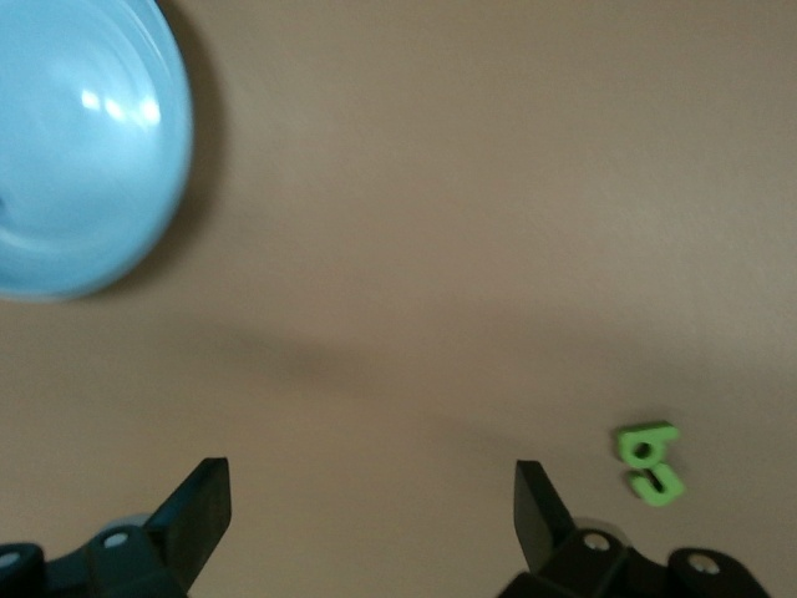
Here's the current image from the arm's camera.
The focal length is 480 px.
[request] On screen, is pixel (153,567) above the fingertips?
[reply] No.
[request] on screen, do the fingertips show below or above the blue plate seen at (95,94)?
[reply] Below.
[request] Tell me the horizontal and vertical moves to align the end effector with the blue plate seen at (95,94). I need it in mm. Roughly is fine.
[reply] 164 mm left, then 171 mm up.
